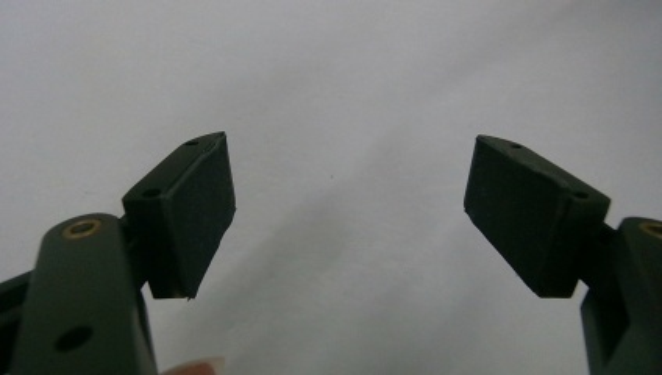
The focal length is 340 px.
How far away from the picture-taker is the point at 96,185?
0.14 metres

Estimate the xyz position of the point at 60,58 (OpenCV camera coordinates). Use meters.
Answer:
(-0.136, -0.065, 0.169)

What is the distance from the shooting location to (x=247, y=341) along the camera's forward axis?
0.407ft

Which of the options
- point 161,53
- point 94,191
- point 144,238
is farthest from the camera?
point 161,53

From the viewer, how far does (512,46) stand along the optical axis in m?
0.17

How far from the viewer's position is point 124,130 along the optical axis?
0.15 meters

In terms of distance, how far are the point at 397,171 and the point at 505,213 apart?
63 mm

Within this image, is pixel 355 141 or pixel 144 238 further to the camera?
pixel 355 141

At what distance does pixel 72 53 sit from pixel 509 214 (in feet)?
0.69

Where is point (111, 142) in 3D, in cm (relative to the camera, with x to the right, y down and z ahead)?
(-9.9, -2.0, 15.3)

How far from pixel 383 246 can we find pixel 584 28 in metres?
0.16

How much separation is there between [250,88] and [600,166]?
6.55 inches

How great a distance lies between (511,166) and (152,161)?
0.14 metres

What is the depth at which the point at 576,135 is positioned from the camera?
158 mm

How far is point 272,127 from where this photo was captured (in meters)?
0.16

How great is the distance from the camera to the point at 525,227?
0.08 meters

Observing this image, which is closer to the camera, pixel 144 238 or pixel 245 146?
pixel 144 238

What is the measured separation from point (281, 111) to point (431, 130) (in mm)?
71

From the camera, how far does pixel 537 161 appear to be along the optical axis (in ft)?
0.28

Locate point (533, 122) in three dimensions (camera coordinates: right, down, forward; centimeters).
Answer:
(9.7, -3.1, 16.0)

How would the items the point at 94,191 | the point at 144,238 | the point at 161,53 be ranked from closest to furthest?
1. the point at 144,238
2. the point at 94,191
3. the point at 161,53

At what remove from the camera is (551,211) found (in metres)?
0.07

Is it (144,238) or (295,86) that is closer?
(144,238)
